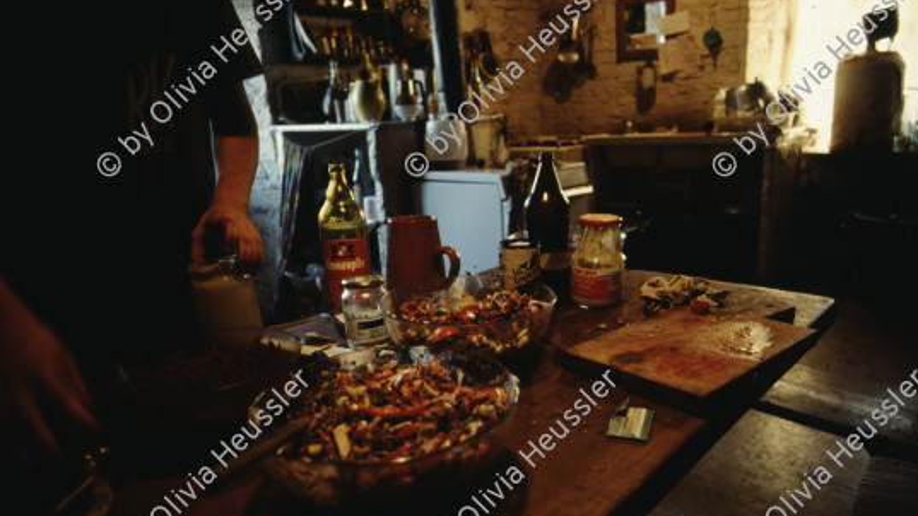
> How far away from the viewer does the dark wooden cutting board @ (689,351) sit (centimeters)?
88.1 cm or so.
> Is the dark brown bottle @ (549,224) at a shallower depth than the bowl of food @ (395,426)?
Nope
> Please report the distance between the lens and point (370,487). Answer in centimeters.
The camera is 56.8 cm from point (370,487).
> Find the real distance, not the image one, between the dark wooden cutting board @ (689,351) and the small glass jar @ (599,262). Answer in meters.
0.264 m or so.
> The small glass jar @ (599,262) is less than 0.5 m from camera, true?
Nope
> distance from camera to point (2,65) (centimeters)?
89.7 cm, roughly.
